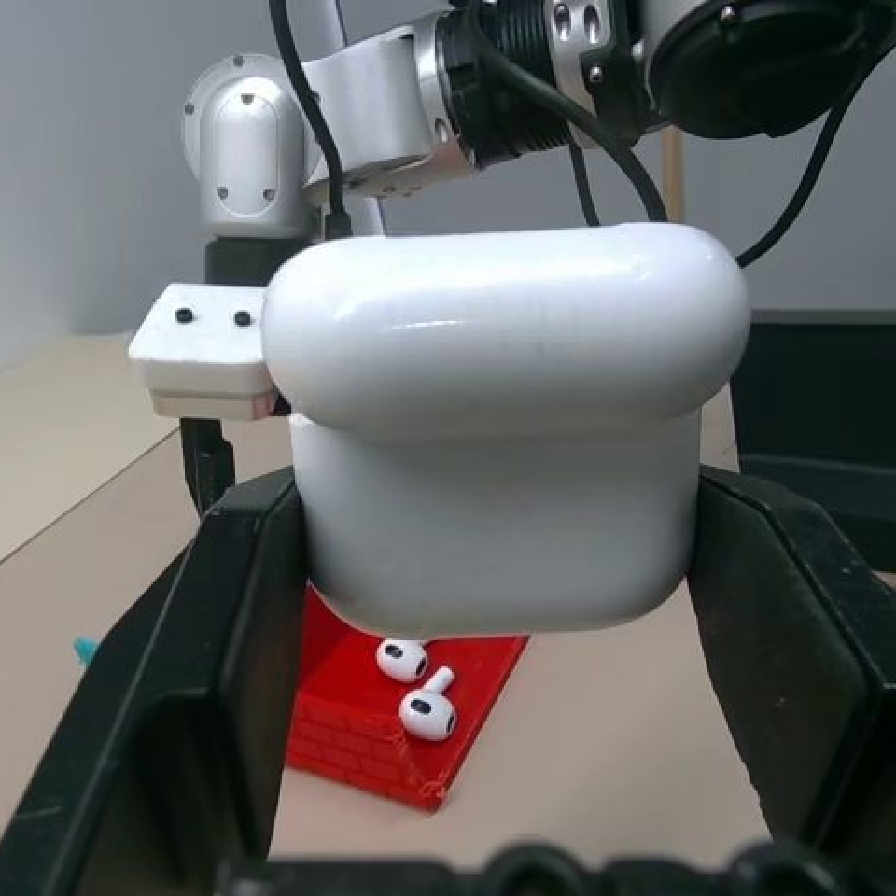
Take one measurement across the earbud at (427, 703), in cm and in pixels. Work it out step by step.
True span ≈ 1.5 cm
Edges: (402, 703), (450, 703)
Span in the image = 450 − 402 = 48 px
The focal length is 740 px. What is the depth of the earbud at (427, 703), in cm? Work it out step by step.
Depth = focal length × true span ÷ span in the image = 740 × 1.5 ÷ 48 = 23.1 cm
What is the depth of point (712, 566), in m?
0.090
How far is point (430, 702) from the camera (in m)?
0.233
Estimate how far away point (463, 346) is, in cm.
7.1
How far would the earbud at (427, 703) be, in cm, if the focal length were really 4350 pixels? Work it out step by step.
Depth = focal length × true span ÷ span in the image = 4350 × 1.5 ÷ 48 = 135.9 cm
